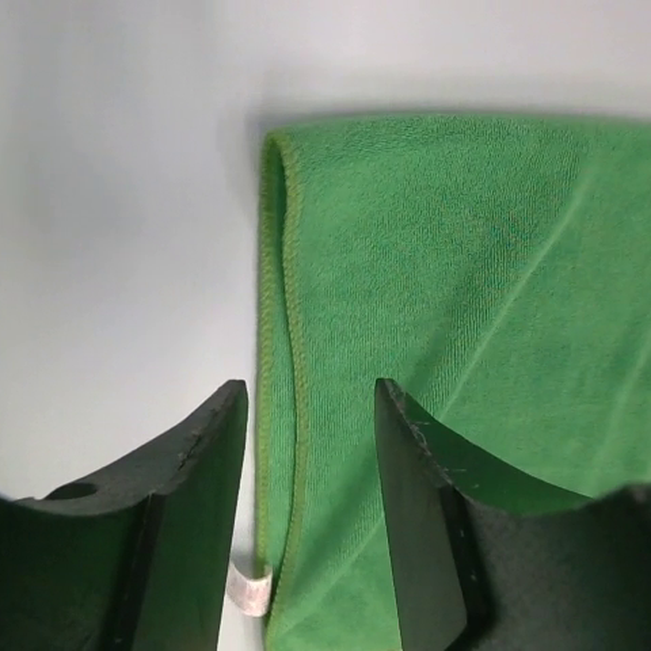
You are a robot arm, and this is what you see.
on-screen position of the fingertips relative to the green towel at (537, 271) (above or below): below
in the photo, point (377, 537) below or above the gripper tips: below
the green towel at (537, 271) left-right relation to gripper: right
